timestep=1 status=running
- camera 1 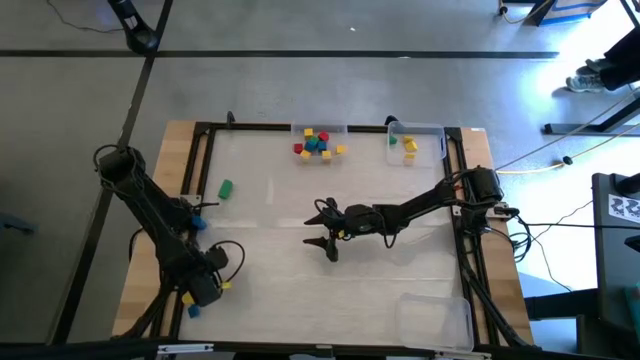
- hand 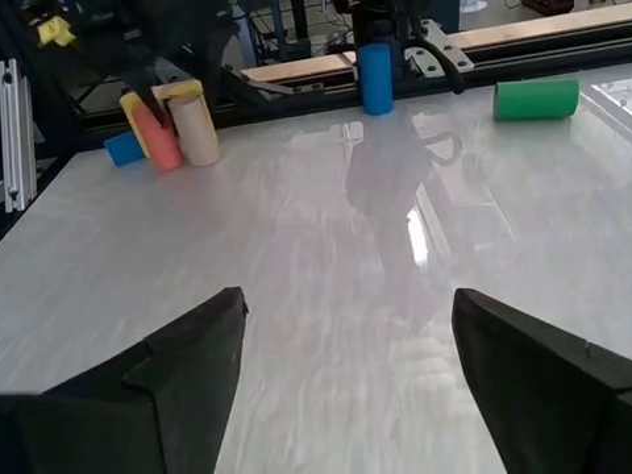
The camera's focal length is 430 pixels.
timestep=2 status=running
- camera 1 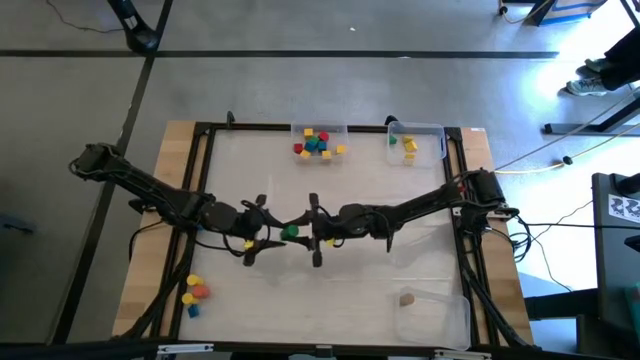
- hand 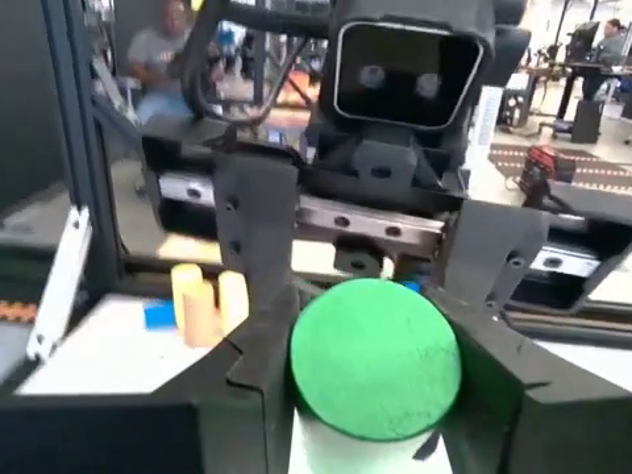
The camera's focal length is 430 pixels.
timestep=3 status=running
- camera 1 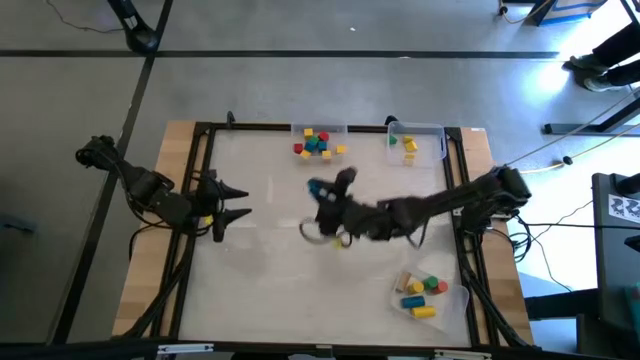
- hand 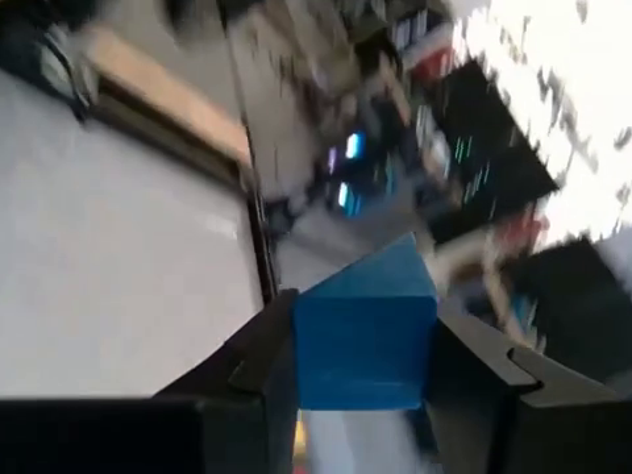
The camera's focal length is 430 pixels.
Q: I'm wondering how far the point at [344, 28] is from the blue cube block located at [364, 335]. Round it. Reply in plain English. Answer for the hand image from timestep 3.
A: Approximately 452 cm.
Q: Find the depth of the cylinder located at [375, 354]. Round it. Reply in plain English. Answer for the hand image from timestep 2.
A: Depth: 8 cm.
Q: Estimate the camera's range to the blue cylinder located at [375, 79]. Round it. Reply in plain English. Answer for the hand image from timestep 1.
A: The blue cylinder located at [375, 79] sits about 41 cm away.
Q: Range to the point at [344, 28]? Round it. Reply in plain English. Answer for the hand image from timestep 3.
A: 411 cm from the camera.
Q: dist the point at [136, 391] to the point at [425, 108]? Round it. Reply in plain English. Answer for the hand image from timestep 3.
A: Somewhere around 377 cm.
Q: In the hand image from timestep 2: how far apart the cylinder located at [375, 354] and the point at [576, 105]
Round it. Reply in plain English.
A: My estimate is 516 cm.
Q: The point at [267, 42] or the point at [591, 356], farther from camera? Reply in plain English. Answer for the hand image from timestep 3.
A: The point at [267, 42] is further.
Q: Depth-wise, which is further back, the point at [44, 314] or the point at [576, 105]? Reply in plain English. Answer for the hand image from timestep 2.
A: I'd go with the point at [576, 105].
